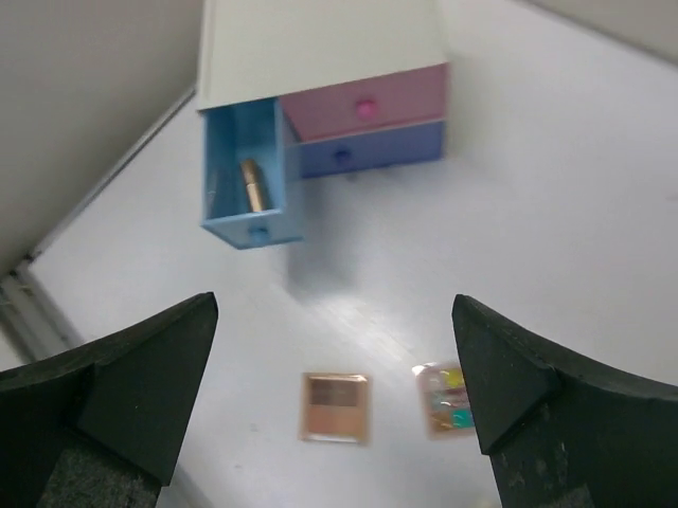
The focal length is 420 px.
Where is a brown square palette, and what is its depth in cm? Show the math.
Position in the image: (335, 397)
Endpoints: (333, 440), (336, 374)
Apparent size = sqrt((336 - 333)^2 + (440 - 374)^2) = 66 px
True size ≈ 6.5 cm
Distance from the camera = focal length * true size / apparent size = 420 * 6.5 / 66 = 41.4 cm
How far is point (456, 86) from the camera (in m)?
0.531
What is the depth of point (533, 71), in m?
0.519
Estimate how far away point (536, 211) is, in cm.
45.7
